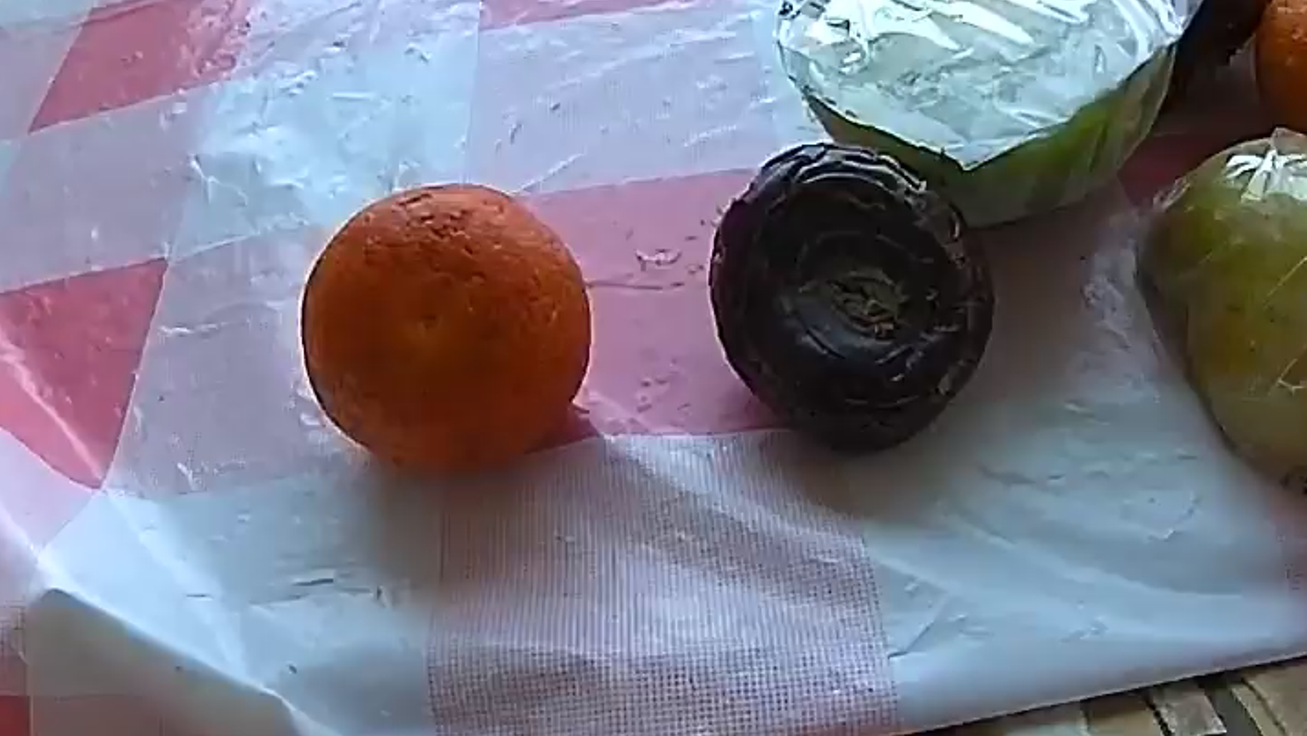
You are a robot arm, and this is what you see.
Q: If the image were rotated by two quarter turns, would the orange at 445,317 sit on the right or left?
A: right
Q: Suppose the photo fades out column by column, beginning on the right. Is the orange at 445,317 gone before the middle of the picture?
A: no
